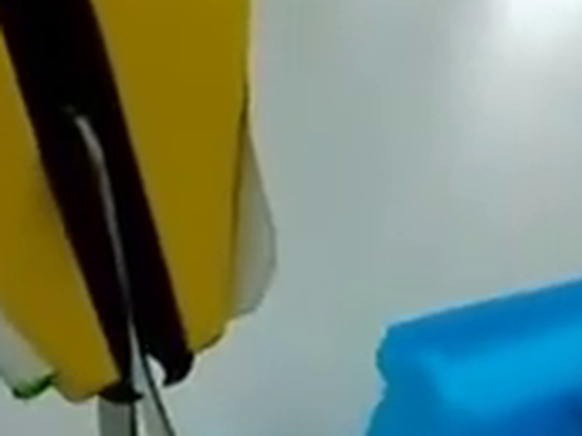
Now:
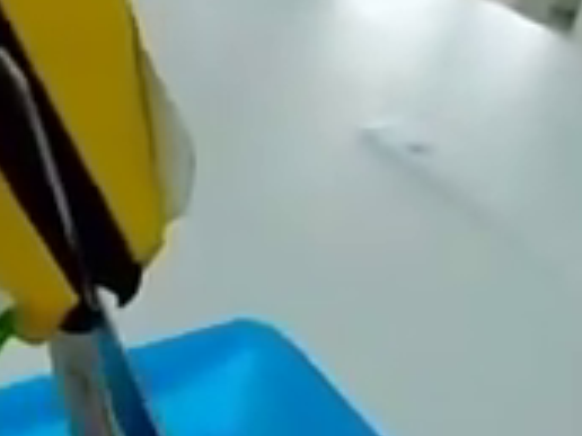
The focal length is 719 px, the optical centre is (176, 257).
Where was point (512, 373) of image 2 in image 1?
out of view
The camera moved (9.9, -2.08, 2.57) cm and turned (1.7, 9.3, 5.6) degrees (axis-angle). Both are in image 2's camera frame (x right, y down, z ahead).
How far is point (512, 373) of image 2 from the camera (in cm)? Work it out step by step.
Same point in image 1: out of view, so can't triangulate
Depth by eye ≈ 28.8 cm
